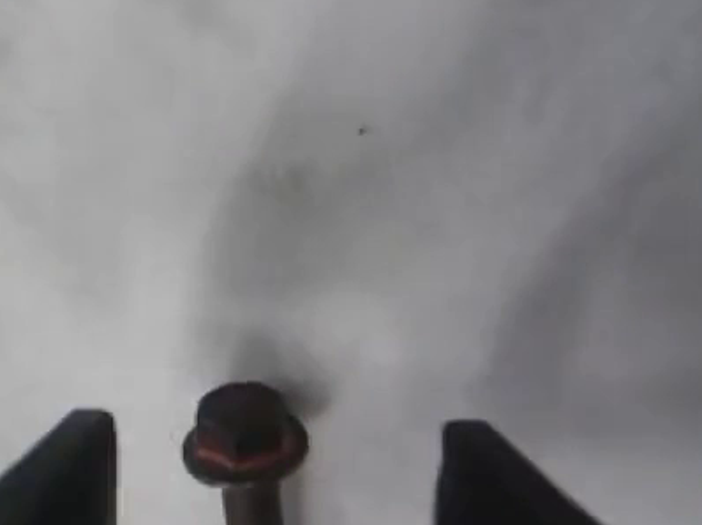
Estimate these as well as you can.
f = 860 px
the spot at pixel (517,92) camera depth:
4.8 in
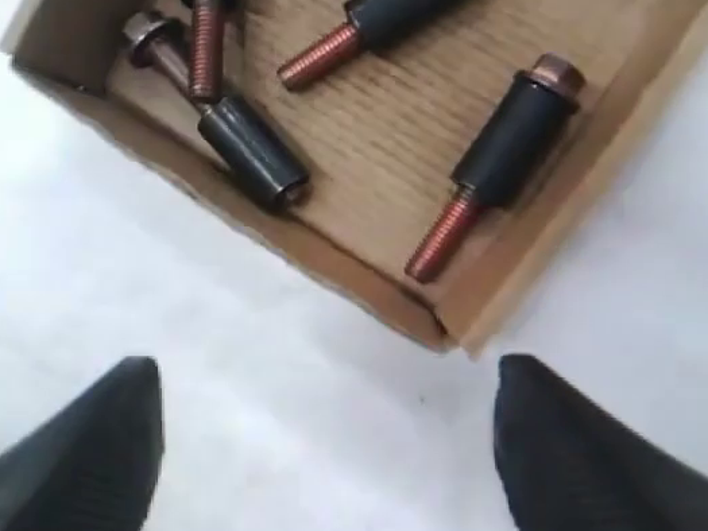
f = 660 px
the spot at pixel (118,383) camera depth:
4.0 in
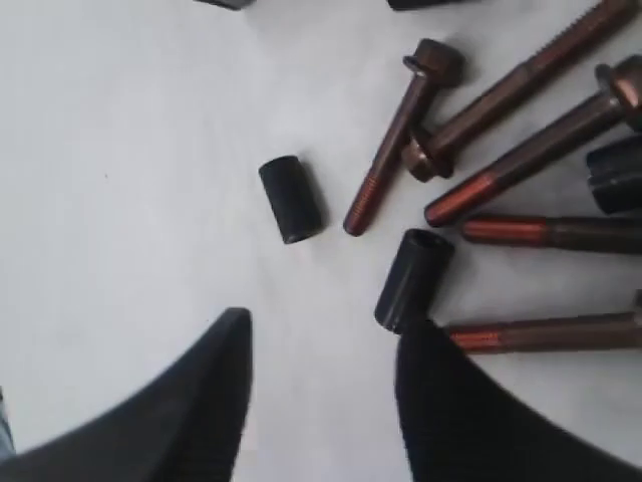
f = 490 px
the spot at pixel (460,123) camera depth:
6.1 in
